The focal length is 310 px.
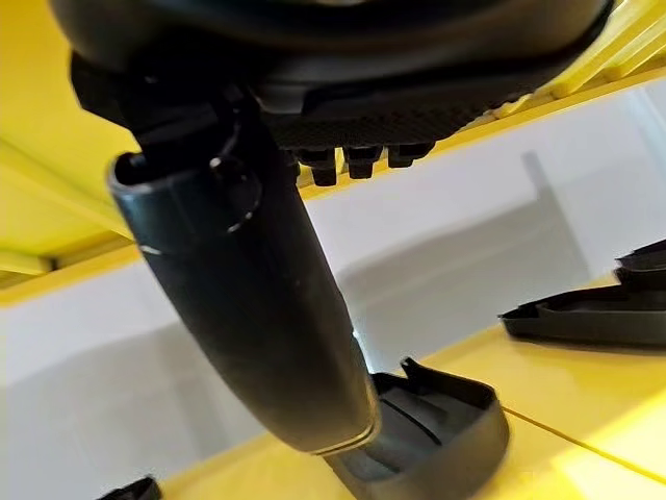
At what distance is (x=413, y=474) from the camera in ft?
0.824

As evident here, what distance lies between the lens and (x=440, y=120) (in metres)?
0.064

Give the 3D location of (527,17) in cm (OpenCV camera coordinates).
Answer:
(2.7, -3.3, 4.3)

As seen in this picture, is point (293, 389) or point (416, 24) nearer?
point (416, 24)

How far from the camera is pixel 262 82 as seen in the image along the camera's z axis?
0.050 m

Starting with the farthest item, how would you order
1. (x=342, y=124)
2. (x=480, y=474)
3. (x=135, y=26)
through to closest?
(x=480, y=474) > (x=342, y=124) > (x=135, y=26)

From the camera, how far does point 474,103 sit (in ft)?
0.185

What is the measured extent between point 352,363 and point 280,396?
0.017 m

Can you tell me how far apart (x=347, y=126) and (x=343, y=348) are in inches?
1.82

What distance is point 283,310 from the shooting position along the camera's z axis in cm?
5.5

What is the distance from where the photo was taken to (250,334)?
5.6cm

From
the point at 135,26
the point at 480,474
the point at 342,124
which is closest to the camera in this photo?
the point at 135,26

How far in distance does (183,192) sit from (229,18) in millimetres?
24

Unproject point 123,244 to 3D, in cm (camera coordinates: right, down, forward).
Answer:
(-37.5, -2.7, 57.2)

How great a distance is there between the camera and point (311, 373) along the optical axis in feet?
0.213

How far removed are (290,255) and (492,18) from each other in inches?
1.75

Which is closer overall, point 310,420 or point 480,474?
point 310,420

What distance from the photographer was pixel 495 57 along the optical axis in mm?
48

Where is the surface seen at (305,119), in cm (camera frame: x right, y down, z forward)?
(-0.5, -2.7, 6.0)

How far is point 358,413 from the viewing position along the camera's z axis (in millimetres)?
79

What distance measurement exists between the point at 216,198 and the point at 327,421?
58 millimetres

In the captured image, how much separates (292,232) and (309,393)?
0.119 feet
